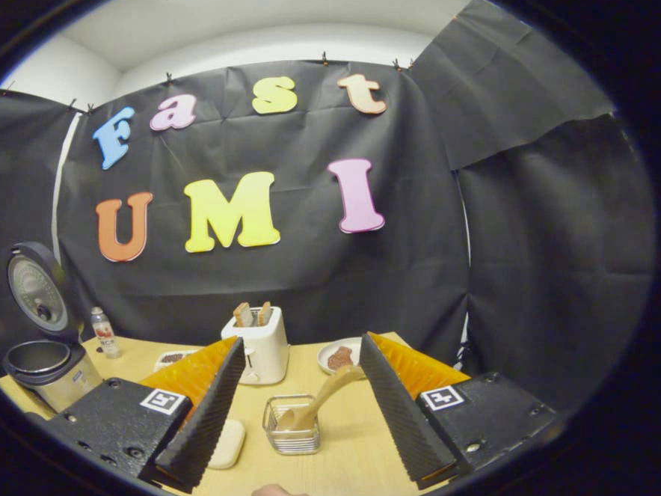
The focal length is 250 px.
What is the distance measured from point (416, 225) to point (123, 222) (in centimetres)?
119.2

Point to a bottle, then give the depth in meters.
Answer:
[103, 331], 0.432 meters

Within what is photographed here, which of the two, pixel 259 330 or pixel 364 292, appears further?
pixel 364 292

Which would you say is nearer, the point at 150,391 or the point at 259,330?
the point at 150,391

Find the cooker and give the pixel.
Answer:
[45,364]

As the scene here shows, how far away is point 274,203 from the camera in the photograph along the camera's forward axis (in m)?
0.849

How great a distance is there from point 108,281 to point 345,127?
1.261 metres

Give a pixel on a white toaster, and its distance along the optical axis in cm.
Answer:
[263, 348], 45.9 cm

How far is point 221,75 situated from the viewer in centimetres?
81.8

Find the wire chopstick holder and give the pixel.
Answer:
[291,428]

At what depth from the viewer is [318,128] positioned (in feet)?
2.918

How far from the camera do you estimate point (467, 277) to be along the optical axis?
2.993 feet

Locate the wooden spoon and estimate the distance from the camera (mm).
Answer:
(318,402), 270 mm

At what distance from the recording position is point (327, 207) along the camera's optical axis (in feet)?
2.811

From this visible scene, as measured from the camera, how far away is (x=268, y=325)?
19.84 inches

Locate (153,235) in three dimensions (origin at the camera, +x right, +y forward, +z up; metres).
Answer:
(-0.673, 0.740, 0.055)

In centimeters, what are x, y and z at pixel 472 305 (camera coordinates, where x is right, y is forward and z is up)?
(62.8, 88.9, -27.9)

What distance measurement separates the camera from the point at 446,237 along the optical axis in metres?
0.905

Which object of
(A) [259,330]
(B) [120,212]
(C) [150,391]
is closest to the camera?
(C) [150,391]

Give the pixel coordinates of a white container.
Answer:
(225, 444)

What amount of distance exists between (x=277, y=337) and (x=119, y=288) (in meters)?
0.763

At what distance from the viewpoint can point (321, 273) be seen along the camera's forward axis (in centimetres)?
84.3

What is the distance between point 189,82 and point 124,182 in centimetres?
67.9
